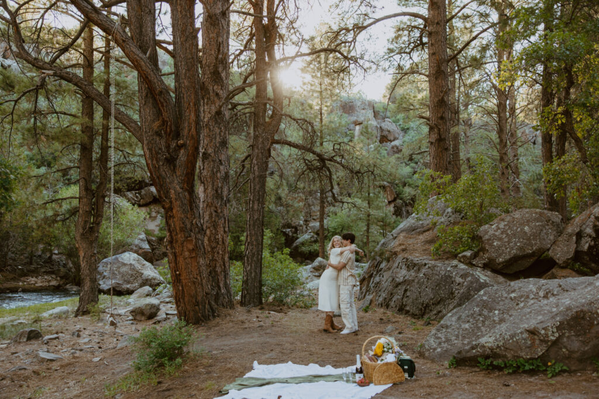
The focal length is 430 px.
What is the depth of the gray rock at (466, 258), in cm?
769.9
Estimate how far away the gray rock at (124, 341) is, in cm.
726.8
